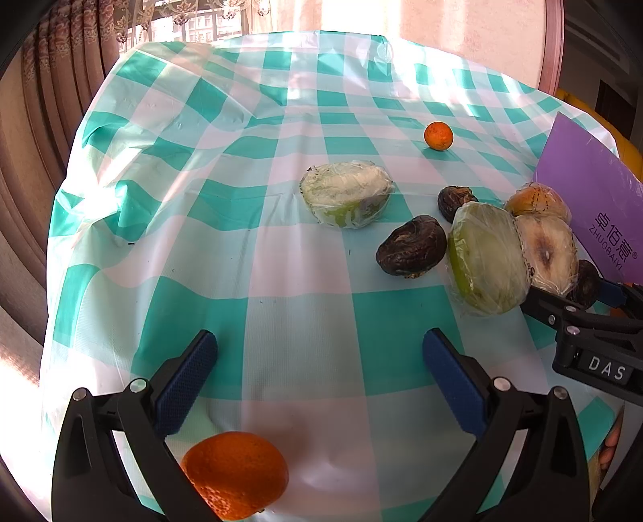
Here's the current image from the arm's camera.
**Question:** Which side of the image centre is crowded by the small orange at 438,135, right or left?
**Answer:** right

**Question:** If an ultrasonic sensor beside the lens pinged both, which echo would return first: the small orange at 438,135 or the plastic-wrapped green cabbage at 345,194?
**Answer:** the plastic-wrapped green cabbage

